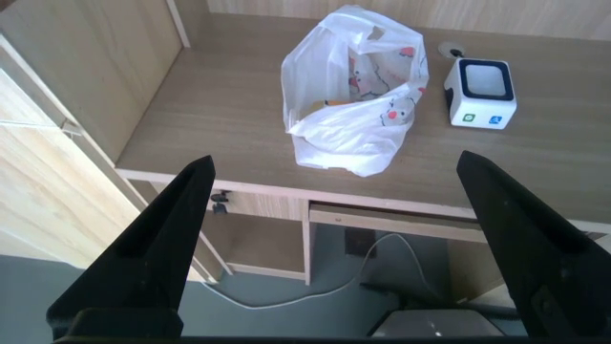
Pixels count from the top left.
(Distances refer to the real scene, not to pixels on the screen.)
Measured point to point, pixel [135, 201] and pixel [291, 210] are 28.6 cm apart.
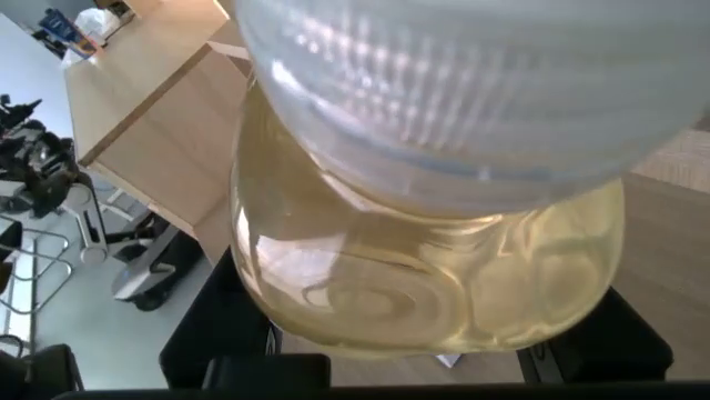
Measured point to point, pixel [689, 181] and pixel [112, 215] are 295.2 cm apart.
